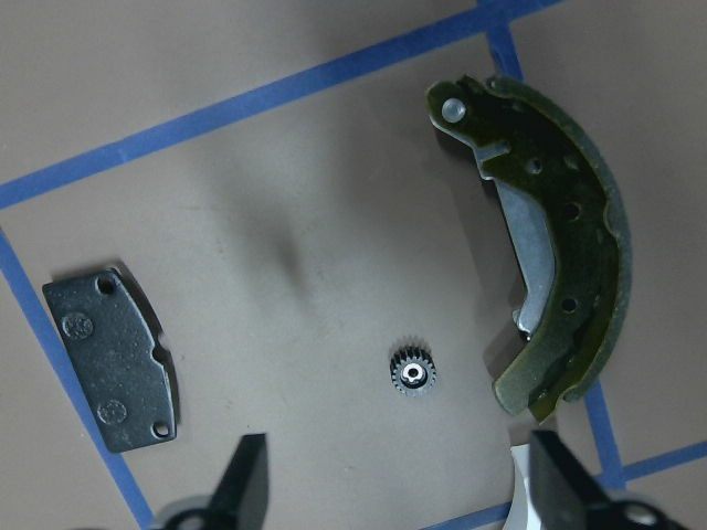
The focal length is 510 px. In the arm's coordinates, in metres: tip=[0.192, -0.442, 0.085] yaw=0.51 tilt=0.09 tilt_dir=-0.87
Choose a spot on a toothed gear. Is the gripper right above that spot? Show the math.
Toothed gear: at (413, 374)
Going straight down, the gripper lands at: (379, 347)
Gap right in the image ≈ 0.016 m
Gap up in the image ≈ -0.015 m
Image right, in the arm's axes = (cos(yaw), sin(yaw)) = (cos(0.51), sin(0.51)) = (0.873, 0.488)
Image up, in the arm's axes = (-sin(yaw), cos(yaw)) = (-0.488, 0.873)
Move = gap right · image right + gap up · image up = 0.016 · (0.873, 0.488) + (-0.015) · (-0.488, 0.873) = (0.021, -0.005) m
New position = tip + move = (0.192, -0.442) + (0.021, -0.005) = (0.213, -0.447) m
Length of the move = √(0.021² + (-0.005)²) = 0.022 m
Lined up (within 0.02 m)? 0.022 ≥ 0.02, so no
